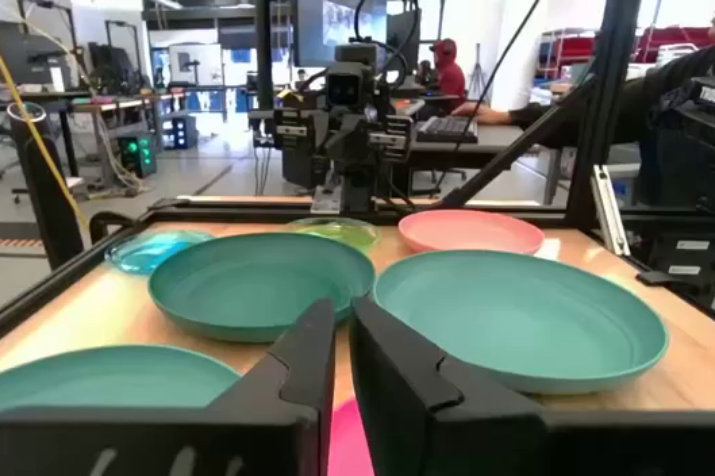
Input: The large teal plate at 531,318: nearer than 1000 mm to the end effector's fingertips?
Output: yes
